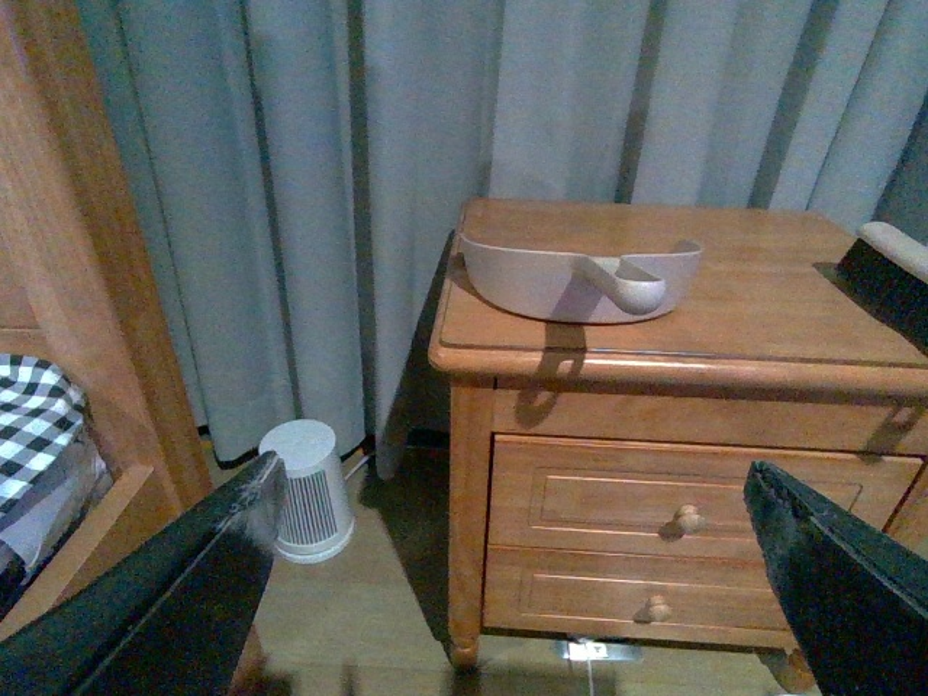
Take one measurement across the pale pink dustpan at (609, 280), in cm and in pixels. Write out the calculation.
Actual span: about 18.8 cm
Opposite edges: (470, 277), (689, 283)
Span in pixels = sqrt((689 - 470)^2 + (283 - 277)^2) = 219 px
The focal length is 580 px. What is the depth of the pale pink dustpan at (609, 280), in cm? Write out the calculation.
Distance from the camera = focal length * actual span / span in pixels = 580 * 18.8 / 219 = 49.8 cm
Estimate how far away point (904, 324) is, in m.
0.497
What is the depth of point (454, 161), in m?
0.769
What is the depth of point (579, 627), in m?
0.650
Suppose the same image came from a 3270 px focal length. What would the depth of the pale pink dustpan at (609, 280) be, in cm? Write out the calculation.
Distance from the camera = focal length * actual span / span in pixels = 3270 * 18.8 / 219 = 280.7 cm
